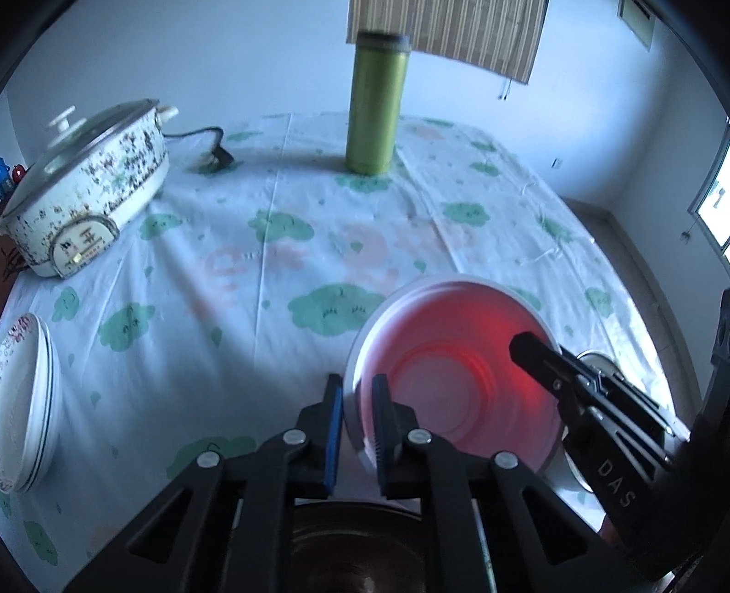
[request] What's the range from the camera to the spot at <452, 91>? A rough figure will do.
[reply] Approximately 52 in
[request] What's the range from the camera to the spot at <236, 250>? A rough figure will do.
[reply] Approximately 9 in
[request] What's the range from the camera to the spot at <529, 249>? A rough figure will do.
[reply] Approximately 11 in
[request] What's the range from the camera to the spot at <199, 111>? A rough figure will do.
[reply] Approximately 45 in
[request] What's the range from the camera to the spot at <419, 343>? A rough figure will do.
[reply] Approximately 6 in
[request] What's the range from the camera to the spot at <323, 360>? A rough figure will do.
[reply] Approximately 7 in
[request] What's the camera's distance to the spot at <246, 278>? A rough figure will do.
[reply] Approximately 9 in
